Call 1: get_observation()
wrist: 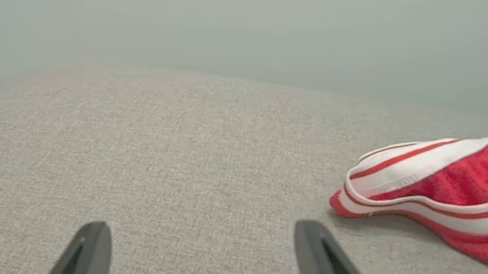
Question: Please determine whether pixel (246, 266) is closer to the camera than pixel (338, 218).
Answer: yes

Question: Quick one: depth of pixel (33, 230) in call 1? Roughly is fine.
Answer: approx. 248 millimetres

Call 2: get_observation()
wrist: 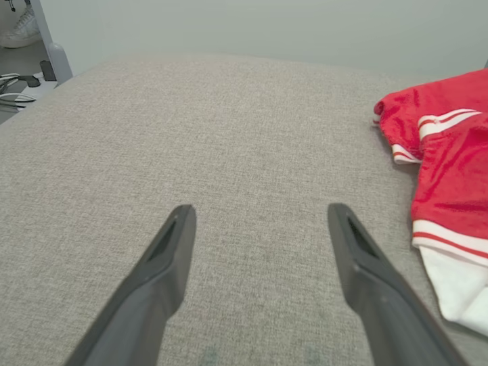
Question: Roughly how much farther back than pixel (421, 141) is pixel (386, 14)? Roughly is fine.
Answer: approx. 393 millimetres

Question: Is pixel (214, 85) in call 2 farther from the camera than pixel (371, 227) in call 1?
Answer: yes

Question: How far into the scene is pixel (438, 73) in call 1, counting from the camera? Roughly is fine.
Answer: approx. 751 millimetres

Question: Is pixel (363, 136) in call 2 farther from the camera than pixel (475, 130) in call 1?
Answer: no

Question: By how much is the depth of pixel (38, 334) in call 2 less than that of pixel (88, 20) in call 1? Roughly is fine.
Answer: 625 millimetres

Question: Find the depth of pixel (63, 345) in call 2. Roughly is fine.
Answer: approx. 163 millimetres

